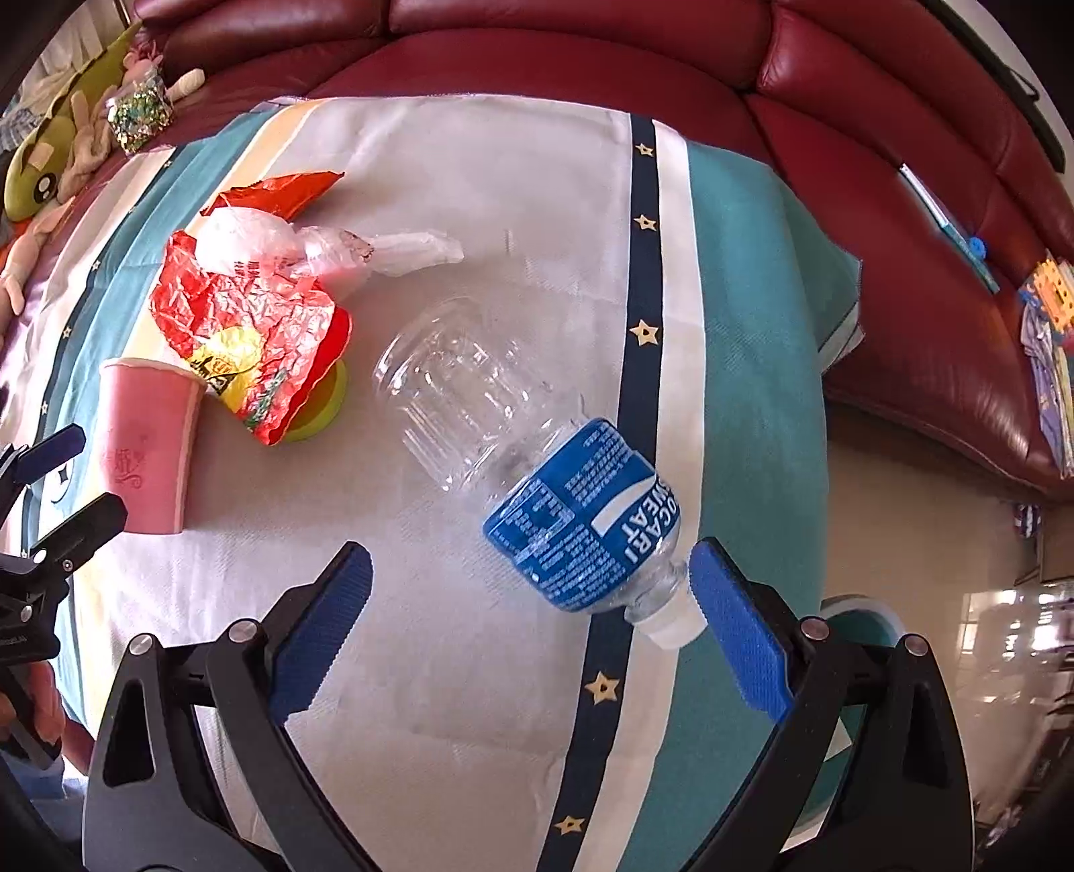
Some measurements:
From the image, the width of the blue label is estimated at 5.8 centimetres.
